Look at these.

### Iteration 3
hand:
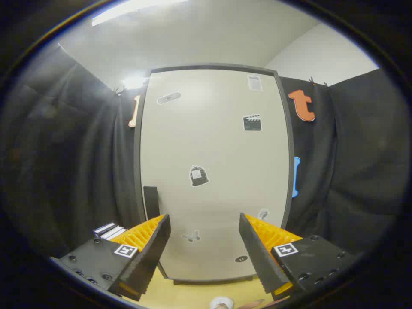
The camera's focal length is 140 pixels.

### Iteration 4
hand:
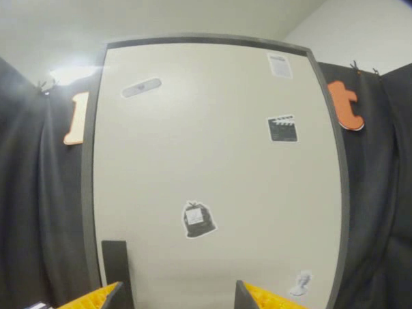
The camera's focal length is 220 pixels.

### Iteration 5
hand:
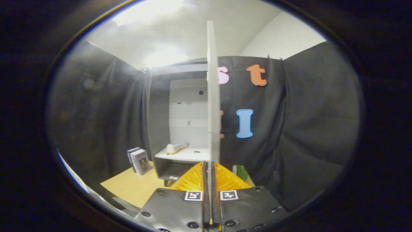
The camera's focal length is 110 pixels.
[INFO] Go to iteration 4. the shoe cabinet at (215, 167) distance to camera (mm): 265
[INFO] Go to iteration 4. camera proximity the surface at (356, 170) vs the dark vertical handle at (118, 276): dark vertical handle at (118, 276)

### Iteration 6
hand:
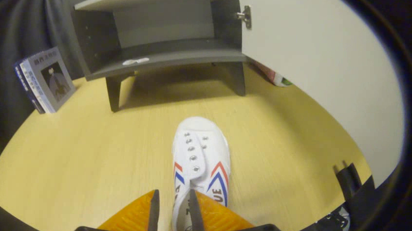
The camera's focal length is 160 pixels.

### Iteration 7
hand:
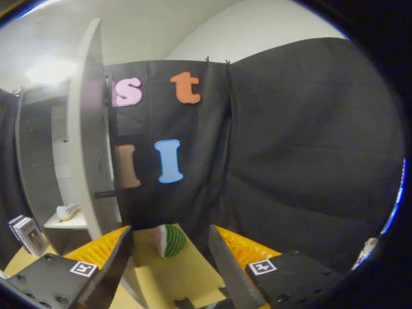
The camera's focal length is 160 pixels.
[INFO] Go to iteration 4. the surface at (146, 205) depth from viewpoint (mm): 245
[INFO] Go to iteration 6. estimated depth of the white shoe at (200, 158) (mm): 187

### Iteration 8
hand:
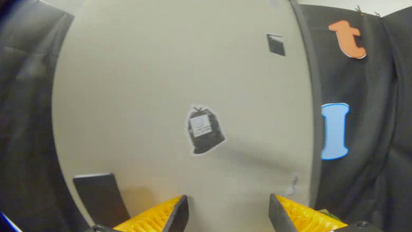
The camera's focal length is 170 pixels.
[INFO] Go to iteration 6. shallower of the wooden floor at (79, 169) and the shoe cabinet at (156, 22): wooden floor
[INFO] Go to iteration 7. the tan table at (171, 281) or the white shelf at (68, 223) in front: white shelf
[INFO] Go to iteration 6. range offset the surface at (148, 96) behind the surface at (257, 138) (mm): 121
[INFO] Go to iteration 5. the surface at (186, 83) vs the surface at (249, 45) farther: surface at (249, 45)
